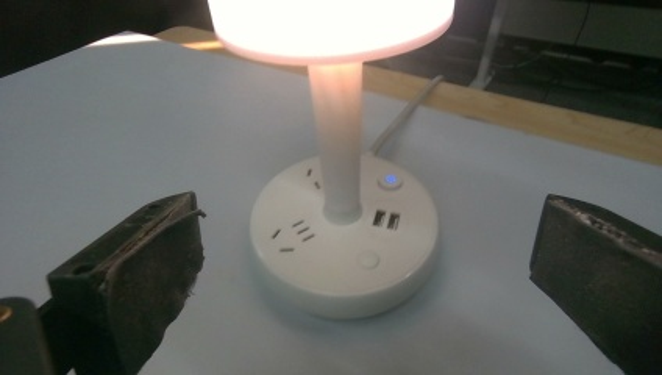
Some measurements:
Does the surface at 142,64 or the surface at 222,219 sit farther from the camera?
The surface at 142,64.
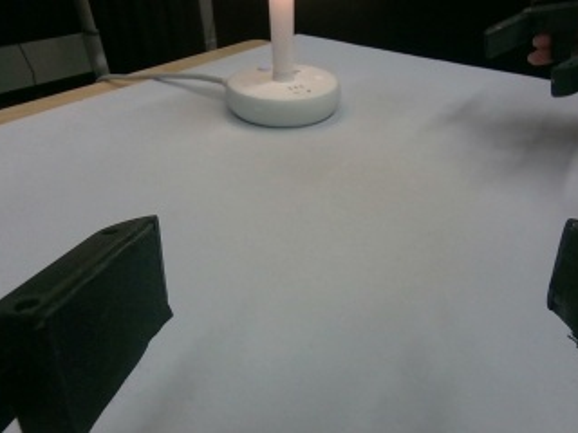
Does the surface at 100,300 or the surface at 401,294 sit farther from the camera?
The surface at 401,294.
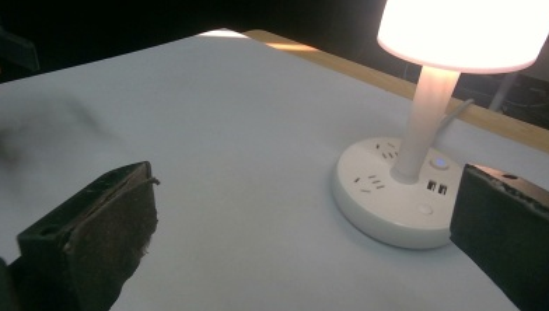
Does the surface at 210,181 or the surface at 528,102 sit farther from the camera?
The surface at 528,102.
